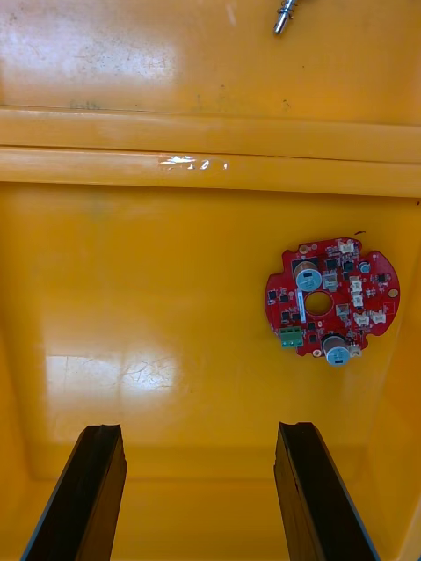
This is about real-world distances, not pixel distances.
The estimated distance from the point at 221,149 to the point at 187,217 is 8 centimetres.
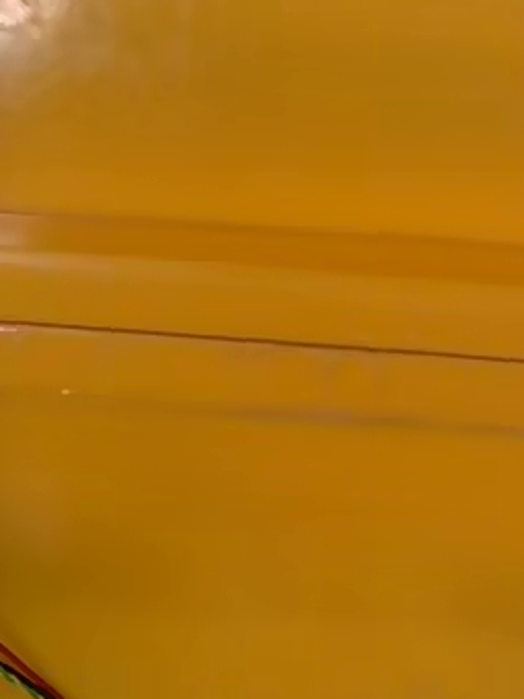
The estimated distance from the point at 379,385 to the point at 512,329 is 3 centimetres.
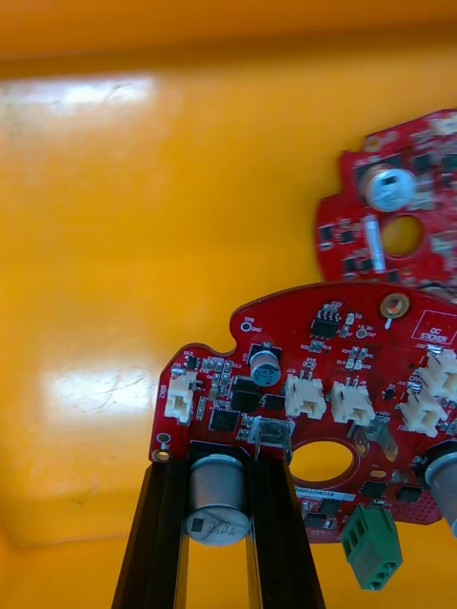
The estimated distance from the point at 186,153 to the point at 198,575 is 24 centimetres.
